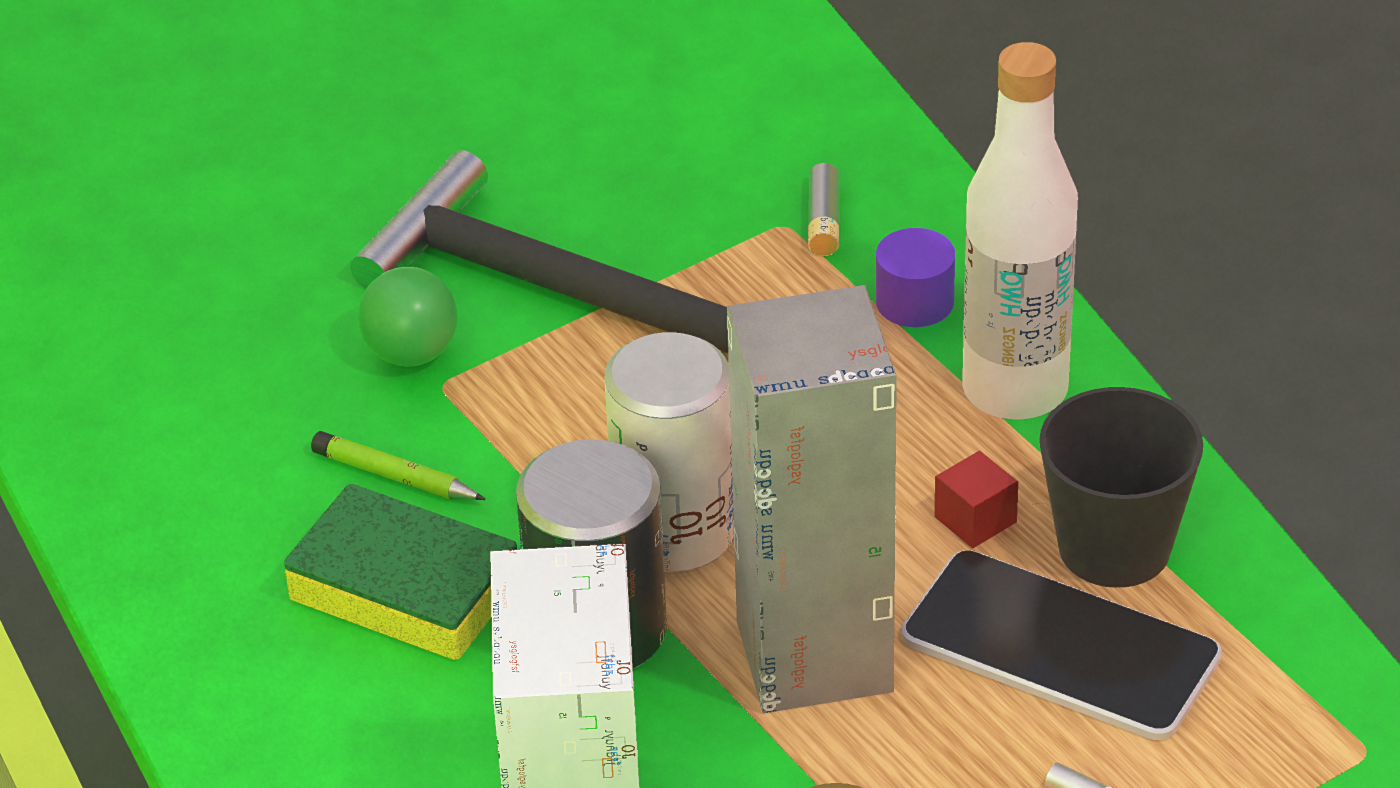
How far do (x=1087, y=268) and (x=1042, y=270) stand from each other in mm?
1202

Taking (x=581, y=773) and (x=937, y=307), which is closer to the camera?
(x=581, y=773)

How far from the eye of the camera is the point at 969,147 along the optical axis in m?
3.417

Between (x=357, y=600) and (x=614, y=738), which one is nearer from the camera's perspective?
(x=614, y=738)

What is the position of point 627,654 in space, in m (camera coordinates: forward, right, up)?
(1.832, -0.034, -0.123)

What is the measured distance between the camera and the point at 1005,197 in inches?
81.68

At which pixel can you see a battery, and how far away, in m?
[823, 209], 2.284 m

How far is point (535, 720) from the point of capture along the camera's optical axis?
71.91 inches

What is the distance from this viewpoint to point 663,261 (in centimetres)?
228.2

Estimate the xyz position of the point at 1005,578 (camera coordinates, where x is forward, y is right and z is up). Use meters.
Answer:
(2.070, 0.163, -0.099)

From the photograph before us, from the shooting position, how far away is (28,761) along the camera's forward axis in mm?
1325

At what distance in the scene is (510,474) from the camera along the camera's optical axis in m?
2.152

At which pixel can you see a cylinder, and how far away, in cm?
(915, 277), 220.9 cm

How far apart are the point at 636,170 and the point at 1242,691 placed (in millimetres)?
544

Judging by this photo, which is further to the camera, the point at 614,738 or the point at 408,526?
the point at 408,526

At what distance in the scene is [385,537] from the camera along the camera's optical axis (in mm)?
2076

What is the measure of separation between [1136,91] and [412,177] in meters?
1.264

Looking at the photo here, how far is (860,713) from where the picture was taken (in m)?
2.012

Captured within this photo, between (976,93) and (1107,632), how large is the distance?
1.489 metres
